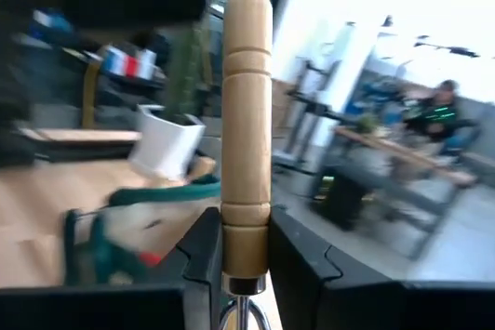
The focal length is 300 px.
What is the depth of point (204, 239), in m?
0.078
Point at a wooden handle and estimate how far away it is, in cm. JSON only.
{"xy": [247, 17], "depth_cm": 9.8}
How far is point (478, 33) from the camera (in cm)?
370.4
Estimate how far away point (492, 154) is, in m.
3.888
